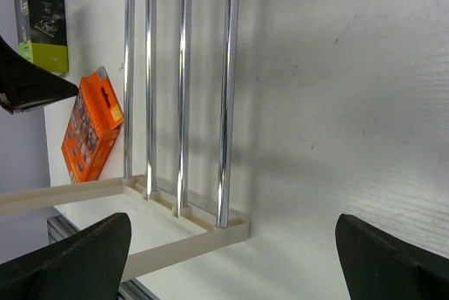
Could you tell me how far to the left or right the orange box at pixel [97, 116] is from the fingers?
[a] 18 cm left
[b] 18 cm right
Answer: a
Compute the depth of the orange box in camera coordinates.
[a] 19 cm
[b] 29 cm
[c] 71 cm
[d] 46 cm
Answer: d
